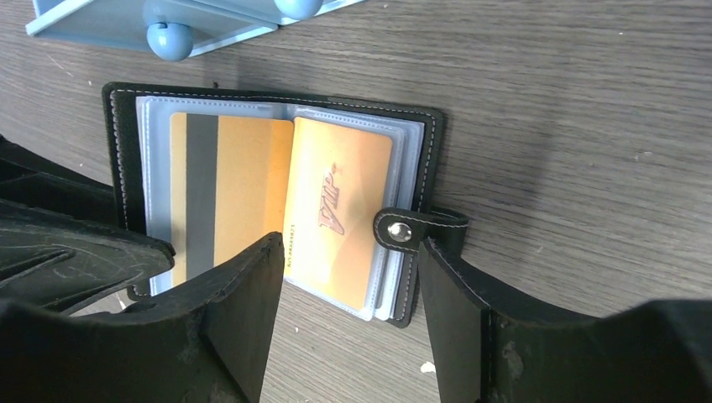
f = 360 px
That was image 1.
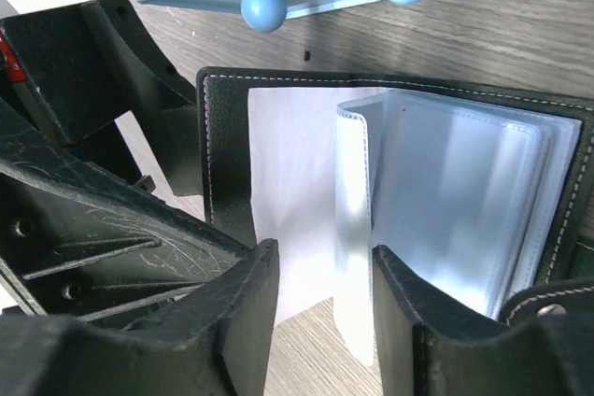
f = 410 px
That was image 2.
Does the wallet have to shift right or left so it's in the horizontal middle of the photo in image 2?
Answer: left
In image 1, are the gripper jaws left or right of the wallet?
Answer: right
